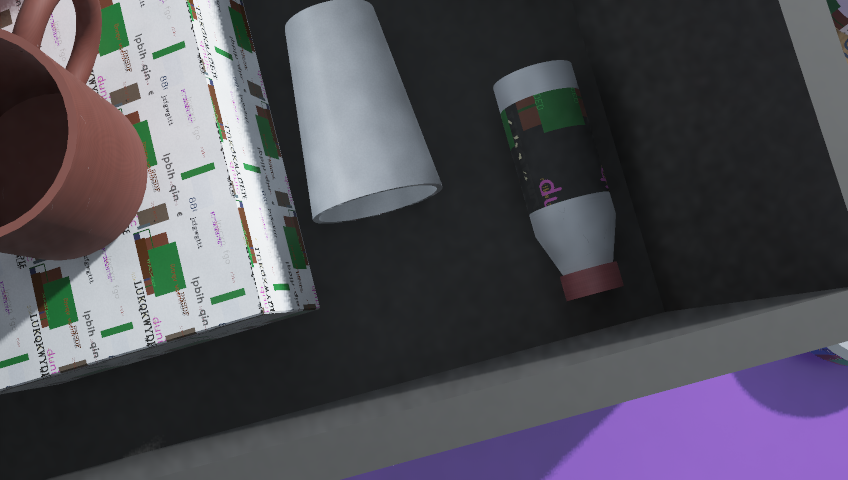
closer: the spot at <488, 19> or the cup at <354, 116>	the cup at <354, 116>
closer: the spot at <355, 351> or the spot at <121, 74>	the spot at <121, 74>
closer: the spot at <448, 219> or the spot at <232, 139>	the spot at <232, 139>
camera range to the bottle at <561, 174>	0.432 m
